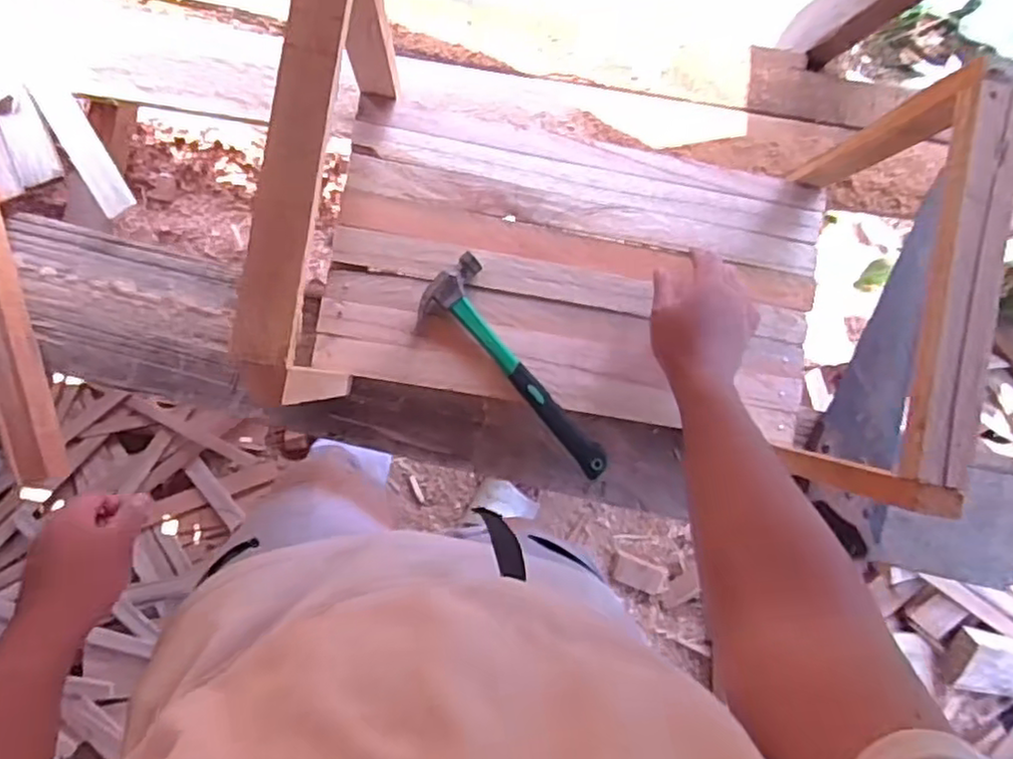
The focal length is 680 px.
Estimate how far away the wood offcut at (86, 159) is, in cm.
69.5
